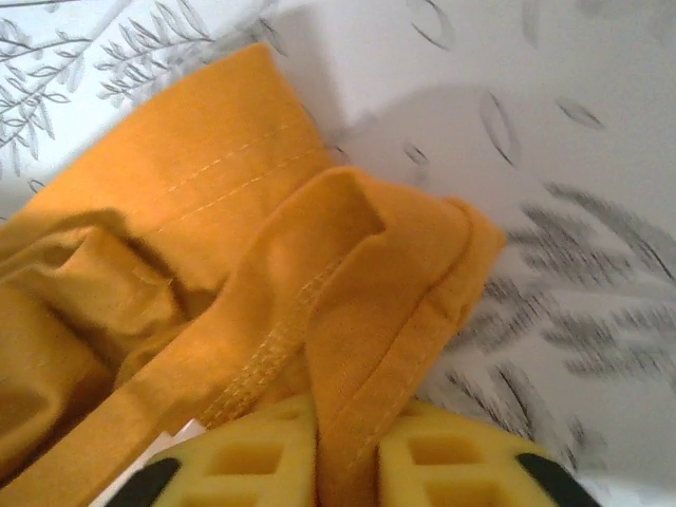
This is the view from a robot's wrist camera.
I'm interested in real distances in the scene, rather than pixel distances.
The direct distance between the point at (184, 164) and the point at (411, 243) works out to 2.1 inches.
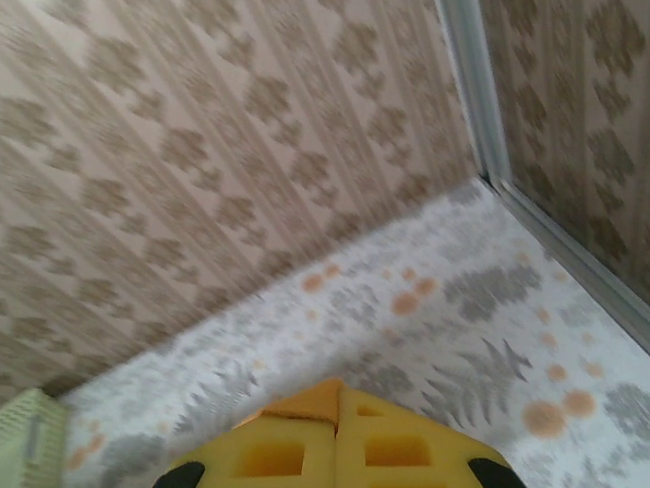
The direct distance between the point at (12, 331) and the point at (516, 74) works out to 35.4 inches.
